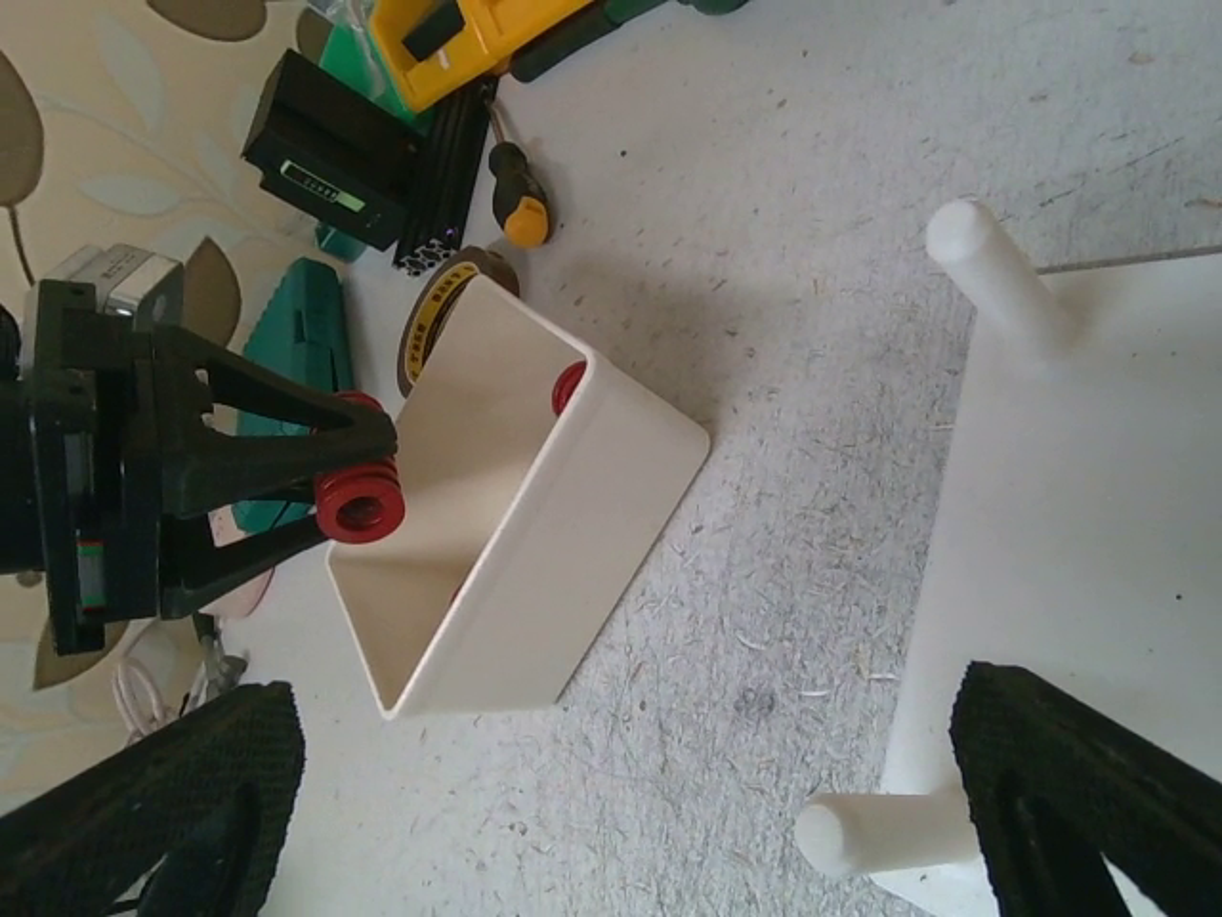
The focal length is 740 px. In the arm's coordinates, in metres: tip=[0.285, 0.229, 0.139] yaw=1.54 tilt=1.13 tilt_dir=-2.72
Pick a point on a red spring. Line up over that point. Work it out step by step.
Red spring: pixel (358, 501)
Where the gripper would land: (992, 774)
Offset right in the image ≈ -0.166 m
Offset up in the image ≈ 0.093 m
Image right, in the arm's axes = (cos(yaw), sin(yaw)) = (cos(1.54), sin(1.54)) = (0.031, 1.000)
Image up, in the arm's axes = (-sin(yaw), cos(yaw)) = (-1.000, 0.031)
Move = offset right × image right + offset up × image up = -0.166 × (0.031, 1.000) + 0.093 × (-1.000, 0.031) = (-0.098, -0.163) m
Target = tip + move = (0.285, 0.229) + (-0.098, -0.163) = (0.187, 0.066) m
Distance to move = √((-0.098)² + (-0.163)²) = 0.190 m
Lined up to begin with (within 0.02 m)? 0.190 ≥ 0.02, so no
